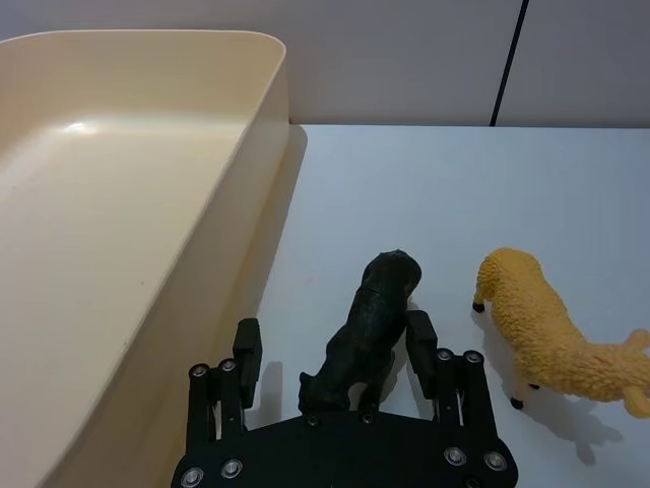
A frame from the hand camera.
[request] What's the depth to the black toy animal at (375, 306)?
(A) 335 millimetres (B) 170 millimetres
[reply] (B)
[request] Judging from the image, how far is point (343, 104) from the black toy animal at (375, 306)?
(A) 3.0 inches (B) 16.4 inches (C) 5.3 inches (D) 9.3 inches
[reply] (D)
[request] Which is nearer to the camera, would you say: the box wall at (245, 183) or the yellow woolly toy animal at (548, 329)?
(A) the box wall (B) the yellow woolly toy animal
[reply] (B)
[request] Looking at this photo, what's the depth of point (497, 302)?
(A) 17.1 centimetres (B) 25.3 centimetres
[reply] (A)
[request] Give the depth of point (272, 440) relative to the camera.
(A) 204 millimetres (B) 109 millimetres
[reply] (B)
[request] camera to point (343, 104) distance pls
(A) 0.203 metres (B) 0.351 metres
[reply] (B)
